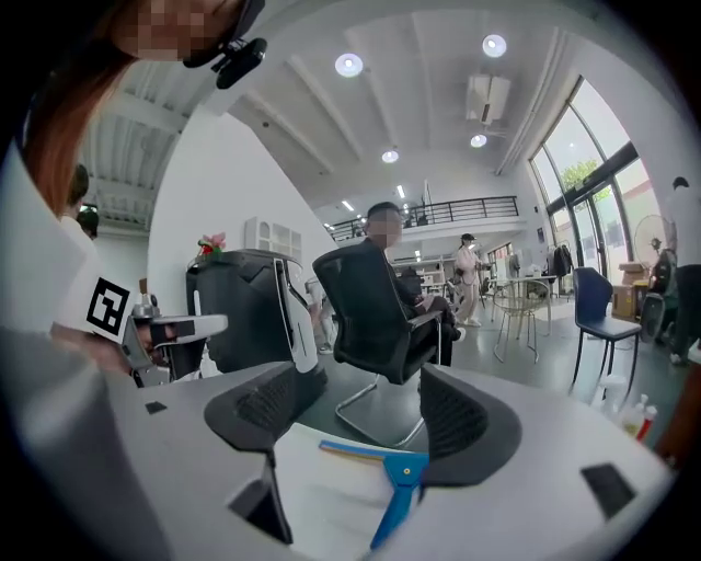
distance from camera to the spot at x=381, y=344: 0.746 m
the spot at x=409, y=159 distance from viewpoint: 5.476 m
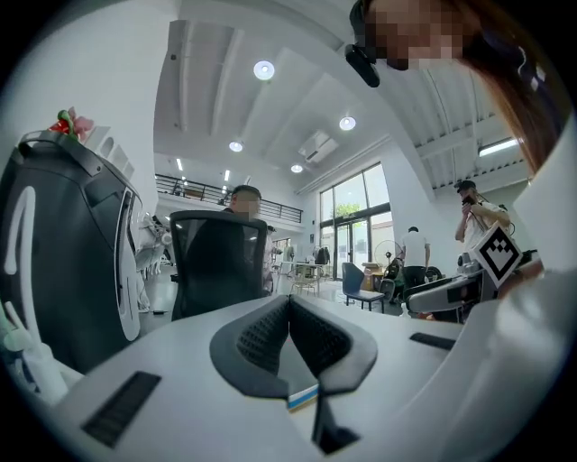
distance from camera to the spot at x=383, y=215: 4.414 m
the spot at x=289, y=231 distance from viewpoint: 7.716 m
